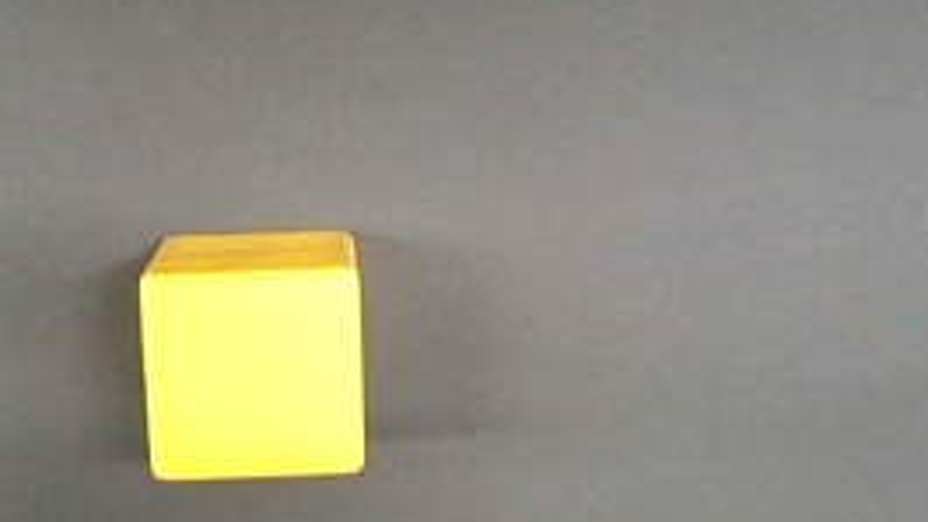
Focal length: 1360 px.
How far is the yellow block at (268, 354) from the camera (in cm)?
30.7
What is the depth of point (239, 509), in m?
0.371
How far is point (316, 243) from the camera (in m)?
0.342
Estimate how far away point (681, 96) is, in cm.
35.2
